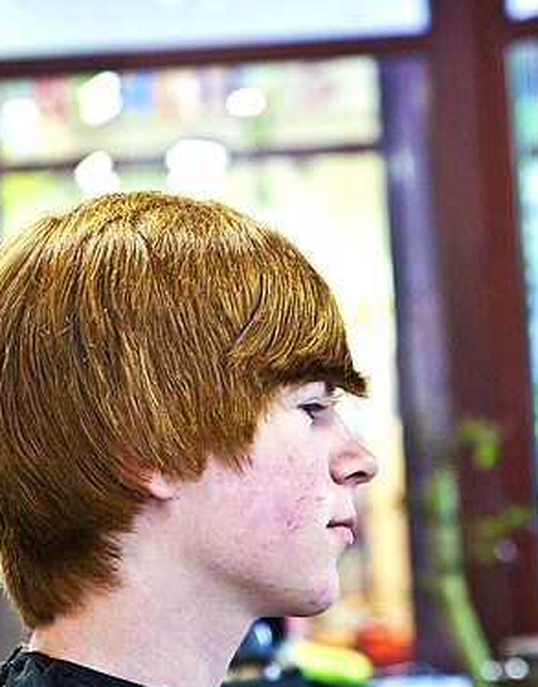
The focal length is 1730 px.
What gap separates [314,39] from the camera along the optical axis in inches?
236

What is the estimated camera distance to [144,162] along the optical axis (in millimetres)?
6088

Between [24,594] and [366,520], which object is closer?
[24,594]

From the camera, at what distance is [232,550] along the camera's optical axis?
3.74 feet

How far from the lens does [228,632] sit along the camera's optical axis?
1166 millimetres

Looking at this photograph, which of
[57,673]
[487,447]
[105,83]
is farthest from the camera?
[105,83]

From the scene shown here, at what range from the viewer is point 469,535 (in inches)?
229

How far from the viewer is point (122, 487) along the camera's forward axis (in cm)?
112

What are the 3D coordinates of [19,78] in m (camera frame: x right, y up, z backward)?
(-0.86, 0.92, -5.99)

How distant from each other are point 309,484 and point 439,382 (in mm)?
4988

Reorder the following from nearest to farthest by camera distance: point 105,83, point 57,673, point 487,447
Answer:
point 57,673 → point 487,447 → point 105,83

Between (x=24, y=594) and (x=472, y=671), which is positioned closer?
(x=24, y=594)

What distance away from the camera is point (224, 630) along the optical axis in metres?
1.16

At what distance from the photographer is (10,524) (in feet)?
3.87

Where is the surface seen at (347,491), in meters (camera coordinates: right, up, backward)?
(0.05, -0.10, -1.18)

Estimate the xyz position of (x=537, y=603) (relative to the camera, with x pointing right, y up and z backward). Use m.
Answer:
(0.92, -0.89, -5.95)

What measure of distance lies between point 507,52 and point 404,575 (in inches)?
73.3

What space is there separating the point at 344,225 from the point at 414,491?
96cm

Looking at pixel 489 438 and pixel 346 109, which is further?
pixel 346 109

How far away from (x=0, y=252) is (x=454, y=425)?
490cm

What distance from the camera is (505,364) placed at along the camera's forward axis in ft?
19.7

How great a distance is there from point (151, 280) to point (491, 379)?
500cm

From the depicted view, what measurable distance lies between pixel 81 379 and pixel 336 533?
0.21 metres
